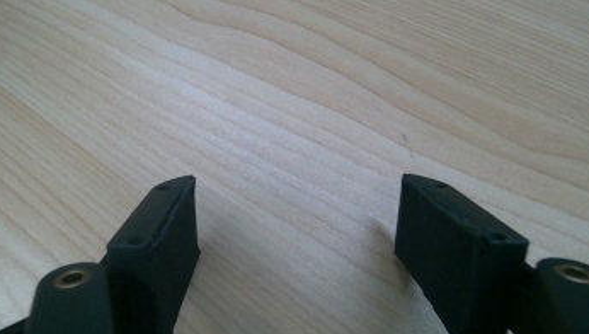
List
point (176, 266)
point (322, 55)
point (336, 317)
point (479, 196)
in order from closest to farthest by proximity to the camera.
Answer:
point (176, 266) → point (336, 317) → point (479, 196) → point (322, 55)

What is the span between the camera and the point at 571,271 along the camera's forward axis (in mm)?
64

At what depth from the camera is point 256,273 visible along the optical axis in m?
0.103

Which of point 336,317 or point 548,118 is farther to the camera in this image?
point 548,118

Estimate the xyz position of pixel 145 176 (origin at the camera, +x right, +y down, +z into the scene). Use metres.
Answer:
(-0.048, 0.003, 0.115)

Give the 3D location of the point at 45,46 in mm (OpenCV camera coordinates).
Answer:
(-98, -47, 139)

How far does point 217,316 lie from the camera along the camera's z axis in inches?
3.81

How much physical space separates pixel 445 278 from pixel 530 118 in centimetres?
9.1

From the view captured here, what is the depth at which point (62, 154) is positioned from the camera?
117 millimetres

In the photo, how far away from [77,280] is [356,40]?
0.428 ft

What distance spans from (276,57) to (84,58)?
74 mm

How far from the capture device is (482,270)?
66 mm

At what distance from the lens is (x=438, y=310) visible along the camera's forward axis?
0.253 ft

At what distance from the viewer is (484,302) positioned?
67 mm

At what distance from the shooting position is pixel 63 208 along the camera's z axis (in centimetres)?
10.8

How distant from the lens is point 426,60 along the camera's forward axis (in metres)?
0.148

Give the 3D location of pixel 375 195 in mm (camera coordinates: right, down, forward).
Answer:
(25, 9, 118)

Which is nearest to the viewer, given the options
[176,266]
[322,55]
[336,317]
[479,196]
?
[176,266]

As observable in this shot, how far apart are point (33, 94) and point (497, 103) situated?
169 millimetres

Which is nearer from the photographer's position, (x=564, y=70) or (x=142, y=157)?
(x=142, y=157)

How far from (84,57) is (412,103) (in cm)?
12.5

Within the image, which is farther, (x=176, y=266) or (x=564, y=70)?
(x=564, y=70)
